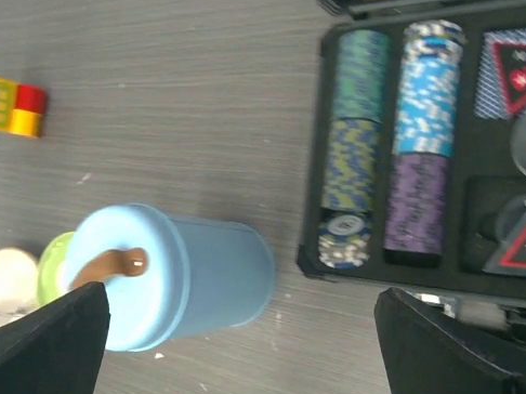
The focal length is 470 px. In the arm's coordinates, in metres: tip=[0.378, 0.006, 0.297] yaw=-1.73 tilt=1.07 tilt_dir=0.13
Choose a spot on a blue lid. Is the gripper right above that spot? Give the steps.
Blue lid: pixel (148, 297)
Spot straight below the gripper: (399, 298)
Gap right in the image ≈ -0.135 m
Gap up in the image ≈ 0.001 m
Image right, in the arm's axes = (cos(yaw), sin(yaw)) = (cos(-1.73), sin(-1.73)) = (-0.159, -0.987)
Image up, in the arm's axes = (-sin(yaw), cos(yaw)) = (0.987, -0.159)
Move = gap right × image right + gap up × image up = -0.135 × (-0.159, -0.987) + 0.001 × (0.987, -0.159) = (0.022, 0.133) m
New position = tip + move = (0.378, 0.006) + (0.022, 0.133) = (0.400, 0.139) m
Distance to move = √(0.022² + 0.133²) = 0.135 m
Lined up (within 0.02 m)? 0.135 ≥ 0.02, so no
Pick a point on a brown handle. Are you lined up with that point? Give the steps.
Brown handle: pixel (116, 262)
Spot straight below the gripper: (399, 298)
Gap right in the image ≈ -0.152 m
Gap up in the image ≈ 0.023 m
Image right, in the arm's axes = (cos(yaw), sin(yaw)) = (cos(-1.73), sin(-1.73)) = (-0.159, -0.987)
Image up, in the arm's axes = (-sin(yaw), cos(yaw)) = (0.987, -0.159)
Move = gap right × image right + gap up × image up = -0.152 × (-0.159, -0.987) + 0.023 × (0.987, -0.159) = (0.047, 0.146) m
New position = tip + move = (0.378, 0.006) + (0.047, 0.146) = (0.425, 0.152) m
Distance to move = √(0.047² + 0.146²) = 0.153 m
Lined up (within 0.02 m)? 0.153 ≥ 0.02, so no
